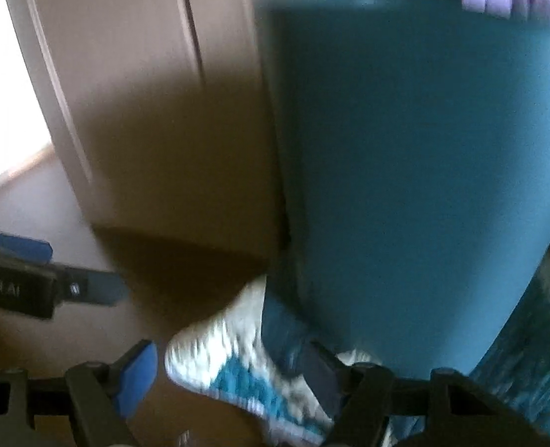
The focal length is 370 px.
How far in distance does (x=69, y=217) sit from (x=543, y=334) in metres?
1.525

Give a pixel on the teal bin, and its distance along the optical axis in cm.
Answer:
(426, 182), 17.8 cm

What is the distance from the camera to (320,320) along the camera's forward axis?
326mm

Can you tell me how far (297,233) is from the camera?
28.8cm

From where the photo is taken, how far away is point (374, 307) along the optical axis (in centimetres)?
26.3

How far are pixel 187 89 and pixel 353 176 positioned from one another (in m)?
0.671

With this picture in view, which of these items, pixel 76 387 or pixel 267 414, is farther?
pixel 267 414

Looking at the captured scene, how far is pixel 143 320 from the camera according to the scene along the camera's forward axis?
2.847 ft

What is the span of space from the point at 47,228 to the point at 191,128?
882 mm

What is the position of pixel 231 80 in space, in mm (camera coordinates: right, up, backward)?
(-84, 297, -720)

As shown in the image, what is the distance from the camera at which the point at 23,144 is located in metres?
1.961

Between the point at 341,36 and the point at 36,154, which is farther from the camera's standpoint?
the point at 36,154

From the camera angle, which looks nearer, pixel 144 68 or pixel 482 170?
pixel 482 170

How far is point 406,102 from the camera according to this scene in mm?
160

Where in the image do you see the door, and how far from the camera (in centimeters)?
(120, 48), 75.4 centimeters

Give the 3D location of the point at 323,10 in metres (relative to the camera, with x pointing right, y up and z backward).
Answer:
(0.026, 0.103, -0.155)

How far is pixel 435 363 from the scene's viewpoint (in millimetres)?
256

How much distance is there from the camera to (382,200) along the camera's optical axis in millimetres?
204

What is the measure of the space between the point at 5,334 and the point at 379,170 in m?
1.133
